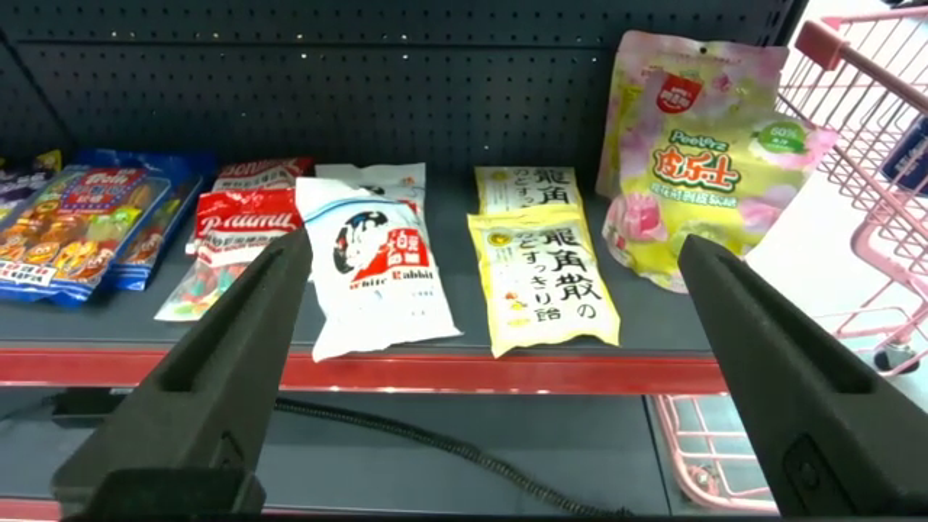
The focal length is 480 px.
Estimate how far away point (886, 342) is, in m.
0.921
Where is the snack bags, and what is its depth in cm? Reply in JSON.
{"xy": [544, 276], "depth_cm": 49.0}
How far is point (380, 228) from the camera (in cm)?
48.0
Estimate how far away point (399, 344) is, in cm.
44.9
